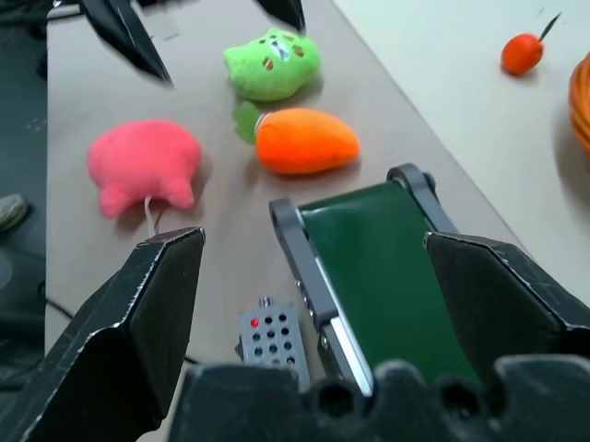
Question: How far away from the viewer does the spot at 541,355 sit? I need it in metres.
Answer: about 0.060 m

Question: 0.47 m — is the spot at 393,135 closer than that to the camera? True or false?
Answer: true

